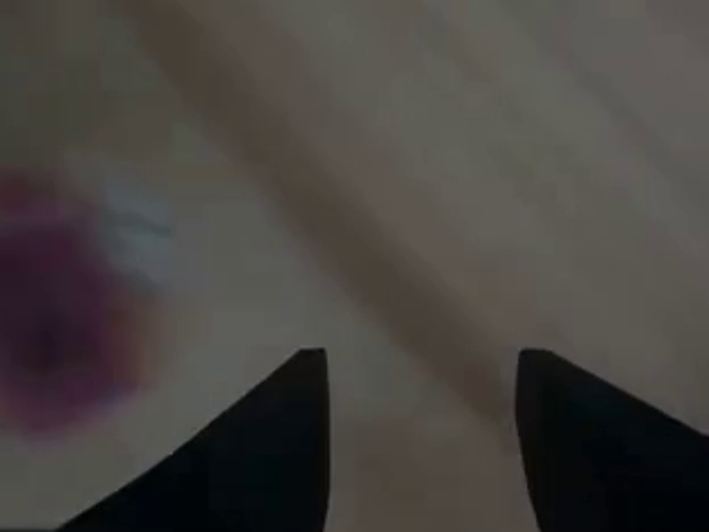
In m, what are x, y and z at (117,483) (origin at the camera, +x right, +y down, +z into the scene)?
(-0.099, 0.090, 0.310)

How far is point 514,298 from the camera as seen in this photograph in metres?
0.317

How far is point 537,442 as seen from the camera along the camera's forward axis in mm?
96

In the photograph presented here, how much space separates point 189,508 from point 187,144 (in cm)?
29.6

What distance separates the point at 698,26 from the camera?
340 mm

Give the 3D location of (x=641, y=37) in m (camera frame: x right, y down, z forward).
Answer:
(0.134, -0.106, 0.340)

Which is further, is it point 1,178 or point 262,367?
point 1,178

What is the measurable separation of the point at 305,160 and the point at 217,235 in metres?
0.052

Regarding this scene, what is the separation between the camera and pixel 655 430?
0.077 m

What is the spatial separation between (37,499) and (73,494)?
1.5cm

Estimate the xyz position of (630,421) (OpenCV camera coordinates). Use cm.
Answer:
(3.0, 1.7, 8.0)

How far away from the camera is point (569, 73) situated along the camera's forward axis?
1.108 ft

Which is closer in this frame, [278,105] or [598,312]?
[598,312]

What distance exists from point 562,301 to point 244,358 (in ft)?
0.452

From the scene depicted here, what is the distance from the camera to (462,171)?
33.1cm

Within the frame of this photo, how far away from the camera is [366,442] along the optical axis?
30.7cm

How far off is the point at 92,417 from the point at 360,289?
12.6 centimetres

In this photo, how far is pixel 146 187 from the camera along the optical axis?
337 mm

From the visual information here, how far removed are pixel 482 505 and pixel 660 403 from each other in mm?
84

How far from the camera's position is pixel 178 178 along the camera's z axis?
33.6 cm

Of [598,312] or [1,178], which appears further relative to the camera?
[1,178]
